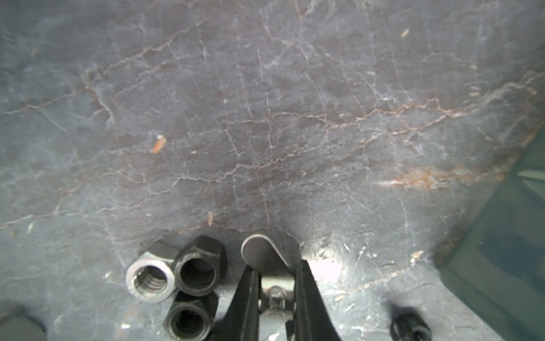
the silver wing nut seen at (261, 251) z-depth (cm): 9.3
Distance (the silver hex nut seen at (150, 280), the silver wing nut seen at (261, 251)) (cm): 5.4
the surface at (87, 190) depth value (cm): 8.5
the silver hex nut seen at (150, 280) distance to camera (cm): 9.0
